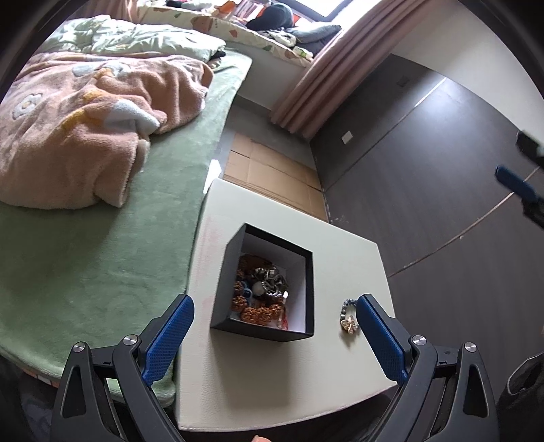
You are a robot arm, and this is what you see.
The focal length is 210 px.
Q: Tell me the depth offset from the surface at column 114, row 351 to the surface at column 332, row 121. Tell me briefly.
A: About 147.3 cm further away.
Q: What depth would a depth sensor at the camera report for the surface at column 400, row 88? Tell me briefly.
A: About 89.9 cm from the camera.
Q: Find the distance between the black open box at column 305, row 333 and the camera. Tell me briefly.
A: Somewhere near 20.7 cm.
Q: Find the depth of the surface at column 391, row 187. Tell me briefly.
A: 89.3 cm, roughly.
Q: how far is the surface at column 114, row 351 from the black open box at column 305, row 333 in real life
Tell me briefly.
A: Just about 19.1 cm.
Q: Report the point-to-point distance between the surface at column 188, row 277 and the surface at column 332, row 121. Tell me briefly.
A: Roughly 174.9 cm.
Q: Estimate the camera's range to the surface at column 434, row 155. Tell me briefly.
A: Roughly 68.8 cm.
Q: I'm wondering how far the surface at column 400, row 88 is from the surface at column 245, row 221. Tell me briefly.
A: 138.6 cm or so.
